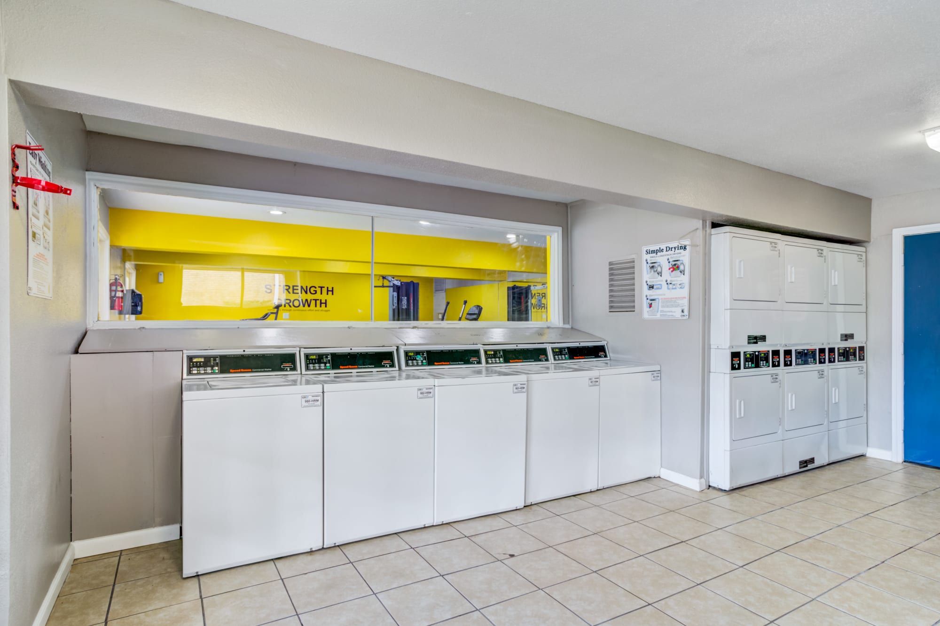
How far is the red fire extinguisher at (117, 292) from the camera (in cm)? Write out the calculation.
Edges: (117, 275), (118, 314)
Physical size ≈ 26.4 cm
Size in the image = sqrt((118 - 117)^2 + (314 - 275)^2) = 39 px
Focal length ≈ 490 px
Distance = focal length * physical size / size in the image = 490 * 26.4 / 39 = 331.7 cm
